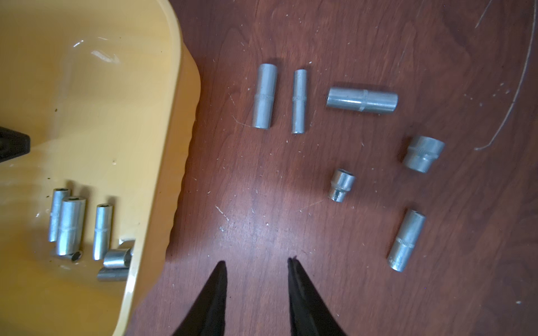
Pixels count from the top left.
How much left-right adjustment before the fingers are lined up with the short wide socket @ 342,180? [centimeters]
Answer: Right 6.0 cm.
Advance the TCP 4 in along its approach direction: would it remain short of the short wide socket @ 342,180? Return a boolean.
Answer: False
